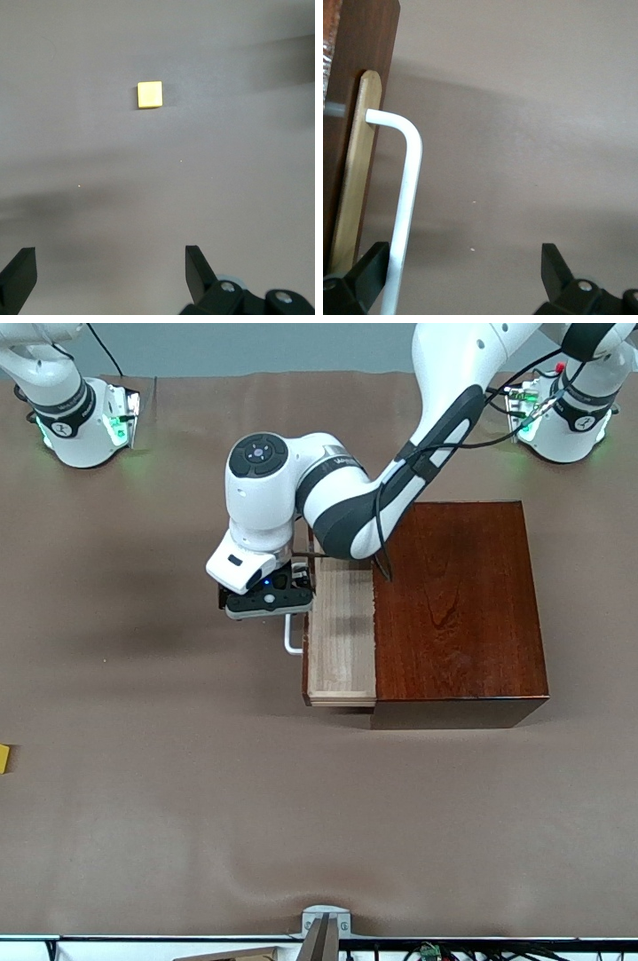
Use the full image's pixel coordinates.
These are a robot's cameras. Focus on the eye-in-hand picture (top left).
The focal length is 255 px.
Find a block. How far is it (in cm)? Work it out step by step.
Location: (150, 94)
Edges: (149, 81), (150, 109)
Span in the image = sqrt((150 - 149)**2 + (109 - 81)**2) = 28 px
Real span ~ 5.3 cm
Depth = focal length * real span / span in the image = 255 * 5.3 / 28 = 48.3 cm
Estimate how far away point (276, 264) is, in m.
0.600
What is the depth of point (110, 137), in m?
0.575
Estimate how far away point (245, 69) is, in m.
0.542
